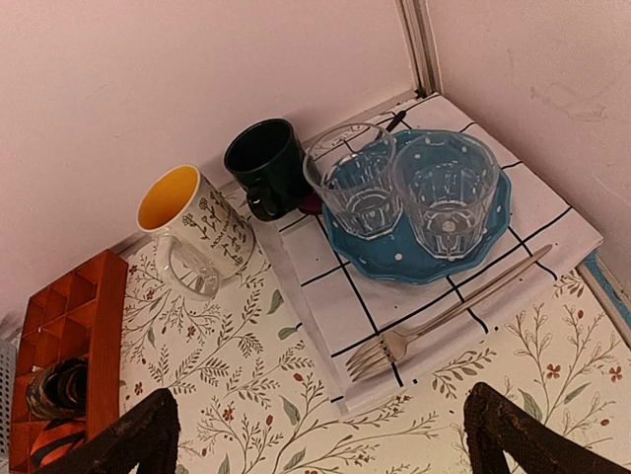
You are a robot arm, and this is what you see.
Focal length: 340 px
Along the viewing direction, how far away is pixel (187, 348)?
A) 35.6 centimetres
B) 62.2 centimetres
A) 35.6 centimetres
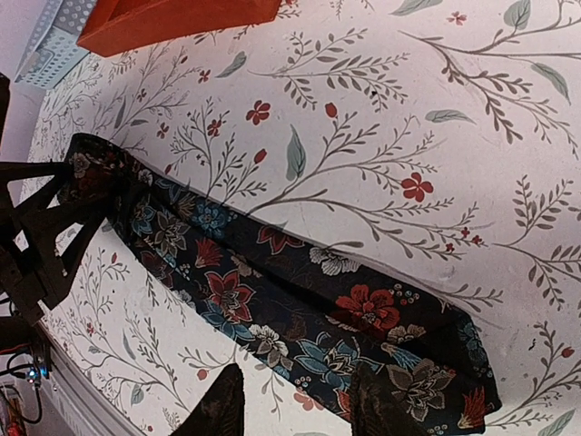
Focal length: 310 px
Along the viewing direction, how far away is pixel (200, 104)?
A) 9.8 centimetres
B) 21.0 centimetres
B) 21.0 centimetres
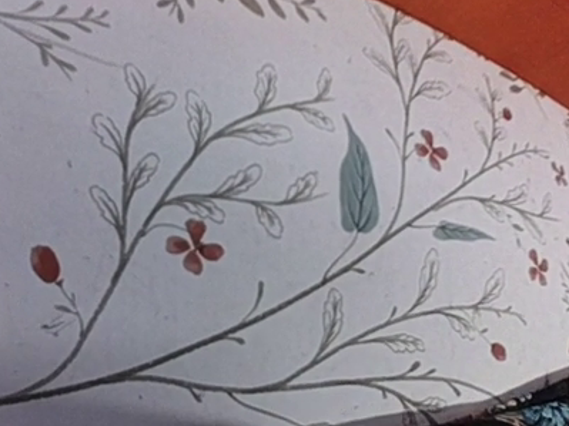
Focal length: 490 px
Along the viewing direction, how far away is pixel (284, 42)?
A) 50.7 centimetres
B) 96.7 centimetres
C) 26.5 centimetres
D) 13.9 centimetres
D) 13.9 centimetres
